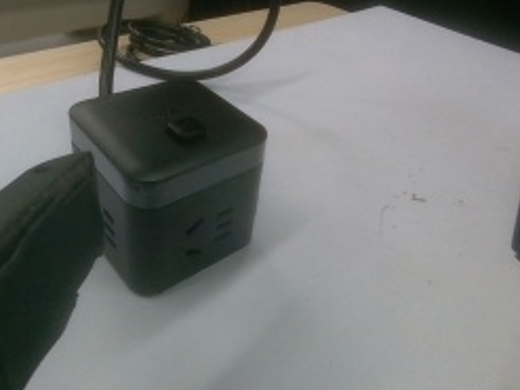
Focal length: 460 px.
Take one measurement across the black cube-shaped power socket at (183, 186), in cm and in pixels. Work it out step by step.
Real span ≈ 7.7 cm
Opposite edges: (153, 85), (207, 265)
Span in the image = √((207 − 153)² + (265 − 85)²) = 188 px
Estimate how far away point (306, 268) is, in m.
0.20
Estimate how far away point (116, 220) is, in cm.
16.3
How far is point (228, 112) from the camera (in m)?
0.18
